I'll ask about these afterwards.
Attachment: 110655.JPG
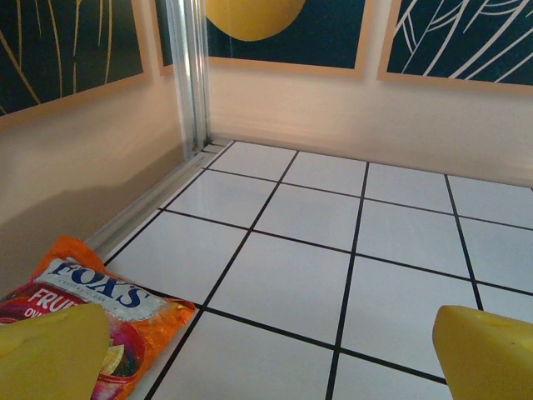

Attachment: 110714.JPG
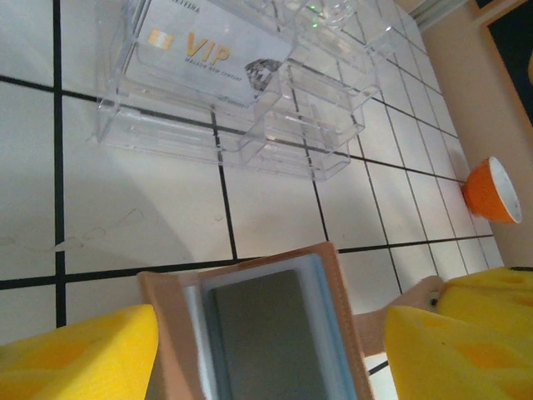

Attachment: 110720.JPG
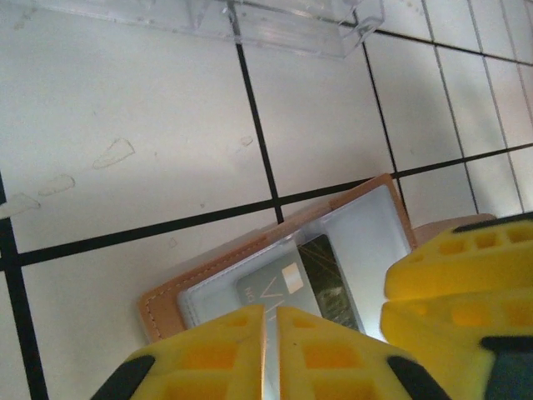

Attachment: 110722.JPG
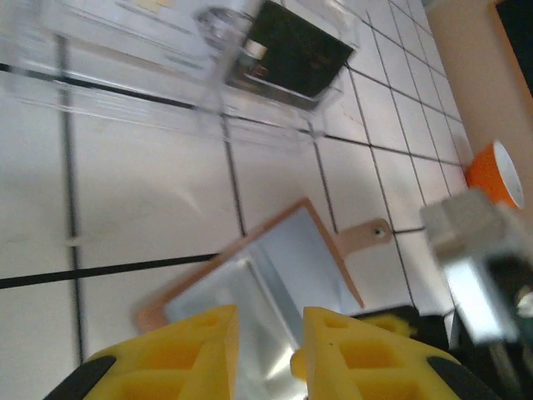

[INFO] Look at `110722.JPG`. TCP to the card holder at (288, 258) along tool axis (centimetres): 12.2
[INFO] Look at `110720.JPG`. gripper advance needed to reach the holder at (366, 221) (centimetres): 8.4
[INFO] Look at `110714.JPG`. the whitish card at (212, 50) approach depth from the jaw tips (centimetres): 13.3
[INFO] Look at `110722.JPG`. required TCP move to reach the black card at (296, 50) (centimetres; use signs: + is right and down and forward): [1.8, -6.6, 16.4]
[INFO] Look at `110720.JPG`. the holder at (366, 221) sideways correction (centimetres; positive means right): 5.2
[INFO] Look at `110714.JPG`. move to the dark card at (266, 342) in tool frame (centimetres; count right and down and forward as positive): [-0.1, 6.5, 4.9]
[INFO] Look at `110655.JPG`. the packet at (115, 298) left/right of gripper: left
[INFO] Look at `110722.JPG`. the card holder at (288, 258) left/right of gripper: right
